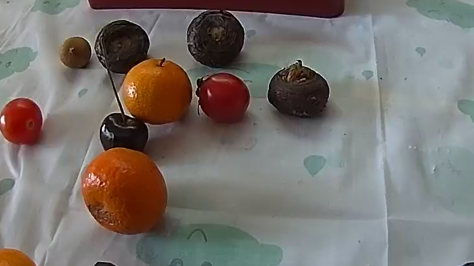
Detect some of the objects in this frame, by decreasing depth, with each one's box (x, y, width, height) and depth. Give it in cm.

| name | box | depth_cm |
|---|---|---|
| small brown fruit | [59, 37, 33, 31] | 25.0 |
| dark brown water chestnut | [94, 20, 56, 54] | 24.6 |
| dark brown water chestnut | [187, 10, 58, 58] | 24.5 |
| dark brown water chestnut | [268, 60, 62, 58] | 21.6 |
| red cherry tomato | [197, 73, 53, 50] | 21.3 |
| orange fruit | [121, 59, 71, 65] | 20.2 |
| dark cherry | [100, 113, 49, 38] | 19.7 |
| orange fruit | [81, 147, 86, 87] | 16.0 |

